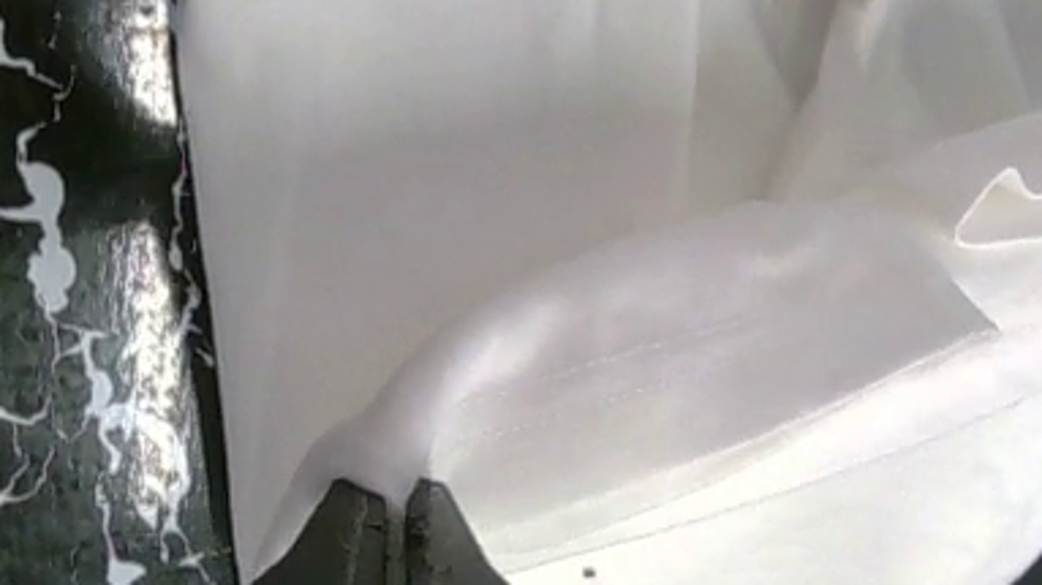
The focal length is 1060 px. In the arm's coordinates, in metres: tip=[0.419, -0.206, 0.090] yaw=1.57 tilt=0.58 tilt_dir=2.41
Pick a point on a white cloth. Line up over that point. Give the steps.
White cloth: pixel (768, 287)
Spot straight below the gripper: (252, 306)
Offset right in the picture ≈ 0.073 m
Offset up in the picture ≈ 0.016 m
Picture right, in the arm's axes = (cos(yaw), sin(yaw)) = (cos(1.57), sin(1.57)) = (0.001, 1.000)
Picture up, in the arm's axes = (-sin(yaw), cos(yaw)) = (-1.000, 0.001)
Move = offset right × picture right + offset up × picture up = 0.073 × (0.001, 1.000) + 0.016 × (-1.000, 0.001) = (-0.016, 0.073) m
Target = tip + move = (0.419, -0.206) + (-0.016, 0.073) = (0.403, -0.133) m
Length of the move = √((-0.016)² + 0.073²) = 0.075 m
Lined up already (within 0.02 m)? 0.075 ≥ 0.02, so no
